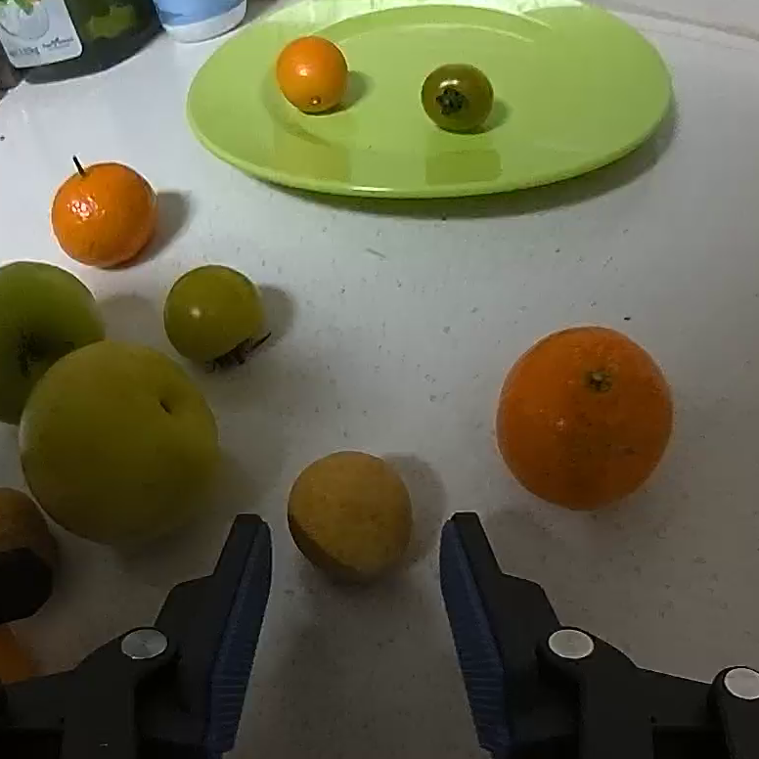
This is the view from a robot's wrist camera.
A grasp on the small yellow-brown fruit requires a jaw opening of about 2.7cm.
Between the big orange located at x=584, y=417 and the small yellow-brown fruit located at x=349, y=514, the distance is 5.4cm.
